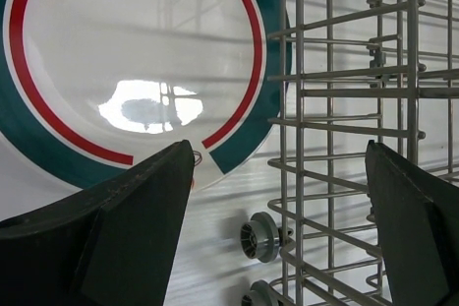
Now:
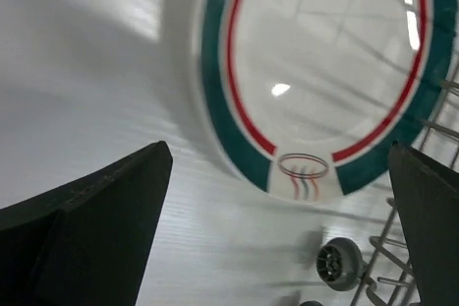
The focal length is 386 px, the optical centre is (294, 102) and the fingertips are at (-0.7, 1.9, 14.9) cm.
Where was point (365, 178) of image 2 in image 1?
[244, 151]
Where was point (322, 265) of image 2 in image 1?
[247, 244]
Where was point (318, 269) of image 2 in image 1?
[244, 249]
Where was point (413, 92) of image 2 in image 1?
[264, 56]
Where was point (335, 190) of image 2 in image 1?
[213, 172]
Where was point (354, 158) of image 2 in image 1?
[227, 138]
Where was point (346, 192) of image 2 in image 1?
[226, 171]
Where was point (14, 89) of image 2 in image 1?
out of view
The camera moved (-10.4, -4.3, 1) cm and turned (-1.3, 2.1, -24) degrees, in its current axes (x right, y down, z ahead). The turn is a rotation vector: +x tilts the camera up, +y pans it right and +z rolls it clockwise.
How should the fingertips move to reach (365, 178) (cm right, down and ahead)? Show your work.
Match in image 1: (244, 151)
Lens distortion: small
With the camera's turn undone = (244, 151) rotated by (1.3, -2.1, 24) degrees = (216, 115)
Shift in x = 216 − 365 = -149 px
Pixels from centre = 216 − 294 = -78 px
Depth = (focal length × move right − pixels from centre × move ahead) ÷ shift = (386 × (-10.4) − (-78) × 1) ÷ (-149) = (-4014.4 − (-78)) ÷ (-149) = -3936.4 ÷ (-149) = 26.4 cm
Right of the camera = (x − centre x) × depth ÷ focal length = (365 − 294) × 26.4 ÷ 386 = 4.9 cm
Down from the camera = (y − centre y) × depth ÷ focal length = (178 − 102) × 26.4 ÷ 386 = 5.2 cm
From the fingertips = (right, down, depth) − fingertips = (4.9, 5.2, 26.4) − (-0.7, 1.9, 14.9) = (5.6, 3.3, 11.5) cm
Is that point where the fingertips would close? no
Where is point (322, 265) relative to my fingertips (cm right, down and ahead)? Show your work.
Match in image 1: (247, 244)
Lens distortion: small
With the camera's turn undone = (247, 244) rotated by (1.3, -2.1, 24) degrees = (181, 201)
Shift in x = 181 − 322 = -141 px
Pixels from centre = 181 − 294 = -113 px
Depth = (focal length × move right − pixels from centre × move ahead) ÷ shift = (386 × (-10.4) − (-113) × 1) ÷ (-141) = (-4014.4 − (-113)) ÷ (-141) = -3901.4 ÷ (-141) = 27.7 cm
Right of the camera = (x − centre x) × depth ÷ focal length = (322 − 294) × 27.7 ÷ 386 = 2.0 cm
Down from the camera = (y − centre y) × depth ÷ focal length = (265 − 102) × 27.7 ÷ 386 = 11.7 cm
From the fingertips = (right, down, depth) − fingertips = (2.0, 11.7, 27.7) − (-0.7, 1.9, 14.9) = (2.7, 9.8, 12.8) cm
Is that point where the fingertips would close? no
